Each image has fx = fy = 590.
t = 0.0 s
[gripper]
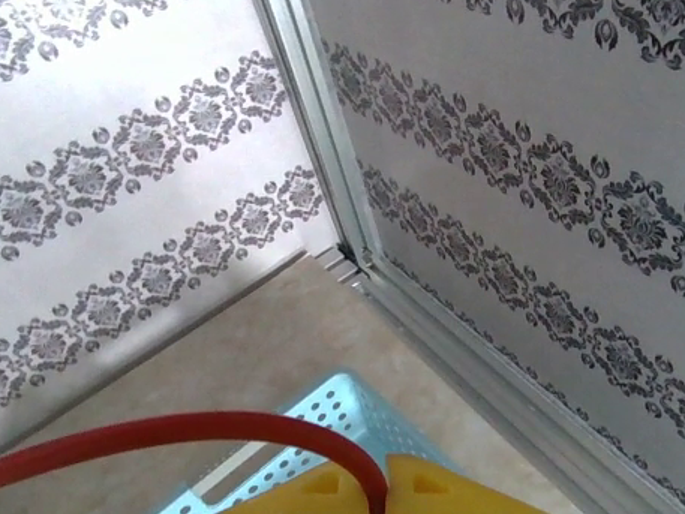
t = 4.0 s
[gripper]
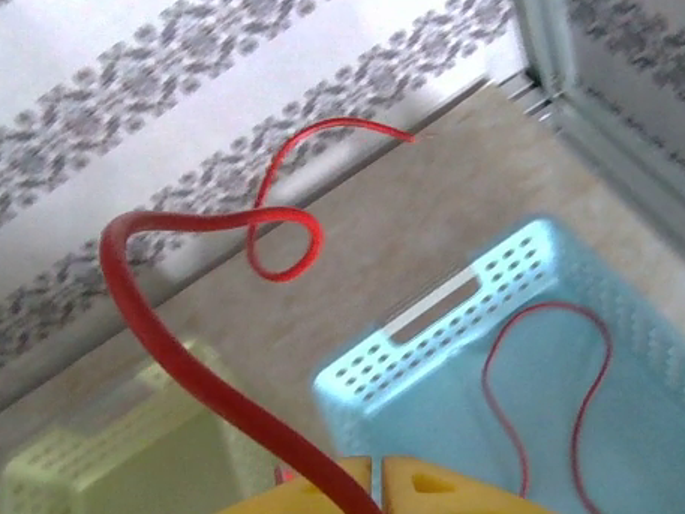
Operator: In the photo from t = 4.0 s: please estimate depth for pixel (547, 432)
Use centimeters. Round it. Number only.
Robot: 41
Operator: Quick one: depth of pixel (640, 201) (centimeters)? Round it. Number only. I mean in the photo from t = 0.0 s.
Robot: 31
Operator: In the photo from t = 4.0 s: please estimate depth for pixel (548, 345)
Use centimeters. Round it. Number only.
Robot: 44
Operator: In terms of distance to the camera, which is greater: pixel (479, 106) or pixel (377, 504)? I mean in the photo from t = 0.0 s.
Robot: pixel (479, 106)
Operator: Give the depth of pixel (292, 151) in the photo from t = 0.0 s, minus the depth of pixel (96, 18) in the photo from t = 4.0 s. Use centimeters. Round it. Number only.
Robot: 18
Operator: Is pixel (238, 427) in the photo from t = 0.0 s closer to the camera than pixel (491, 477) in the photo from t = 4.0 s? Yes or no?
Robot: yes
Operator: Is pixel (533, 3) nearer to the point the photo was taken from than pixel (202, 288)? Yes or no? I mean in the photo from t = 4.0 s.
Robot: yes
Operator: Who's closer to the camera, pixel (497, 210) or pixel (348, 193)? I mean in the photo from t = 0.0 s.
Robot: pixel (497, 210)
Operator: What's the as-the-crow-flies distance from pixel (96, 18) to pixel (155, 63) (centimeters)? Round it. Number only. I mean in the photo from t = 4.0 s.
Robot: 5
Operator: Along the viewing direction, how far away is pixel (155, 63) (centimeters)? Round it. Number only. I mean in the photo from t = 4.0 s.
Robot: 49
